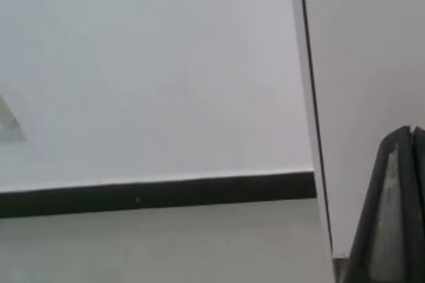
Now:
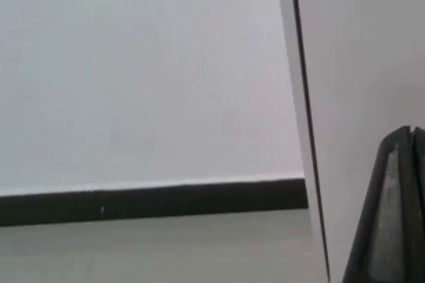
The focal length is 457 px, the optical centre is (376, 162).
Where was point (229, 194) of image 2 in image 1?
[246, 186]
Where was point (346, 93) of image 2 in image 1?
[348, 104]
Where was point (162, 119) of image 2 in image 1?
[193, 123]
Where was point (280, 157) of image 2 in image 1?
[289, 153]
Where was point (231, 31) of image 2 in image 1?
[253, 51]
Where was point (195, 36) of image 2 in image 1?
[223, 55]
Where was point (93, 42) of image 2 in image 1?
[140, 60]
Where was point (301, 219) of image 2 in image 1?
[308, 209]
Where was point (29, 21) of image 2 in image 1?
[91, 44]
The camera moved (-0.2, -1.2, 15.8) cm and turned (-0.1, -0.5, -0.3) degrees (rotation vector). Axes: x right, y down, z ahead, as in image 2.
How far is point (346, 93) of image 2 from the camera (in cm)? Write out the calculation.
Same point in image 1: (348, 104)
Lens distortion: small
Corrected for the turn = (348, 104) rotated by (0.1, 0.5, 0.3) degrees = (352, 103)
Disparity in y = 103 − 93 = 10 px
Pixels from centre = 103 − 162 = -59 px
Depth = (focal length × move down − pixels from centre × move ahead) ÷ disparity = (457 × (-1.2) − (-59) × 15.8) ÷ 10 = (-548.4 − (-932.2)) ÷ 10 = 383.8 ÷ 10 = 38.4 cm
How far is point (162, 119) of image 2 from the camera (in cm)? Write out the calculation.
Same point in image 1: (193, 123)
Lens distortion: small
Corrected for the turn = (193, 123) rotated by (0.1, 0.5, 0.3) degrees = (198, 121)
Disparity in x = 198 − 162 = 36 px
Pixels from centre = 198 − 376 = -178 px
Depth = (focal length × move right − pixels from centre × move ahead) ÷ disparity = (457 × (-0.2) − (-178) × 15.8) ÷ 36 = (-91.4 − (-2812.4)) ÷ 36 = 2721 ÷ 36 = 75.6 cm
